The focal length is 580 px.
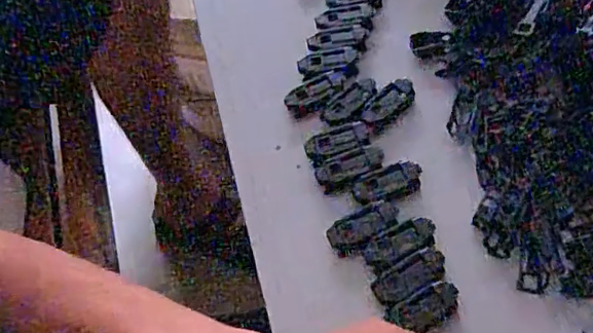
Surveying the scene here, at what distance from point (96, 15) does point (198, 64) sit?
0.539ft

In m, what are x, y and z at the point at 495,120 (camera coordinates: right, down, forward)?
(0.147, -0.034, 0.417)

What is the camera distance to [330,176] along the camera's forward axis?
41.8 centimetres

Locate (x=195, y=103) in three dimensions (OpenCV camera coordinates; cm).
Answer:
(-16.1, -10.2, 94.4)

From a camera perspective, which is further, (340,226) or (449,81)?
(449,81)

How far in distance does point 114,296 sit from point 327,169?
0.163 meters

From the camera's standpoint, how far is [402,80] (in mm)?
446

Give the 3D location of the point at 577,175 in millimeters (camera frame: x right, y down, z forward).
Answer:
(190, 6, 379)

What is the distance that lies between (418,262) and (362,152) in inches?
3.62

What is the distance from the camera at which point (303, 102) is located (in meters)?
0.451

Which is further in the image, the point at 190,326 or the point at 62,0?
the point at 62,0

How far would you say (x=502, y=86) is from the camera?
1.392 feet

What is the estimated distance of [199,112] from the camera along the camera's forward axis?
0.953 metres

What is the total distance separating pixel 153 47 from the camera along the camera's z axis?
867 millimetres

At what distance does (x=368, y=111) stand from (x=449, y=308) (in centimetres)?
15.6

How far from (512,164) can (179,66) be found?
2.031 ft

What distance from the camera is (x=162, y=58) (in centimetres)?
88.6

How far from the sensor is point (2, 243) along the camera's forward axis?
1.195ft

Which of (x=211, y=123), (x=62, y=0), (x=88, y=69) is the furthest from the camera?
(x=211, y=123)

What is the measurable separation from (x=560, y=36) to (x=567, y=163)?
0.335 feet

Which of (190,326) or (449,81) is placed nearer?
(190,326)

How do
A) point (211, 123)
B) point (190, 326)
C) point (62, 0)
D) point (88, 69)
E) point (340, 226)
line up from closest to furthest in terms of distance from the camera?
point (190, 326) → point (340, 226) → point (62, 0) → point (88, 69) → point (211, 123)

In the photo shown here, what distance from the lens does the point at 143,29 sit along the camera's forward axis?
2.776ft
